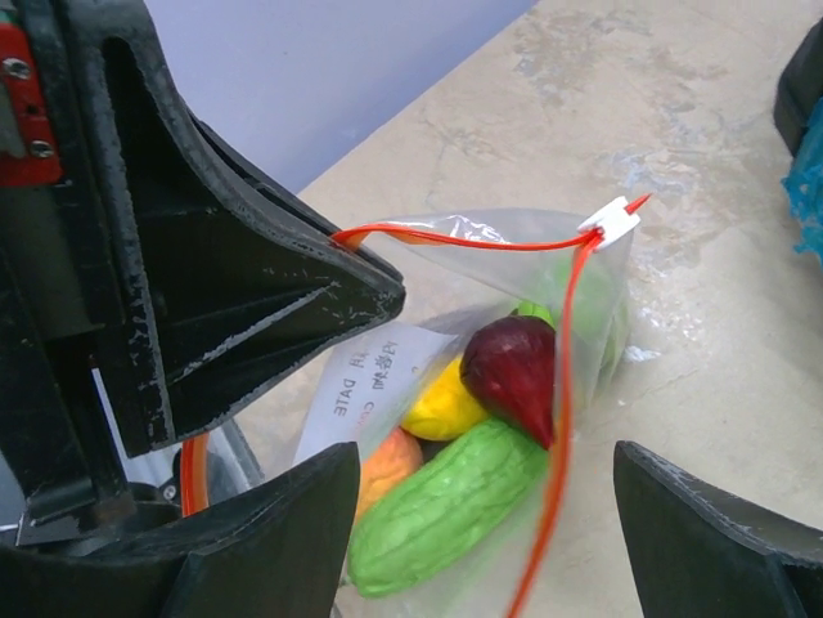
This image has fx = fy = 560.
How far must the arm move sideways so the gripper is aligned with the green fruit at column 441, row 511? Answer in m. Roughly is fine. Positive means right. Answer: -0.02
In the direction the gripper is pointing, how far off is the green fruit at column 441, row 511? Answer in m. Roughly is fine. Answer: 0.04
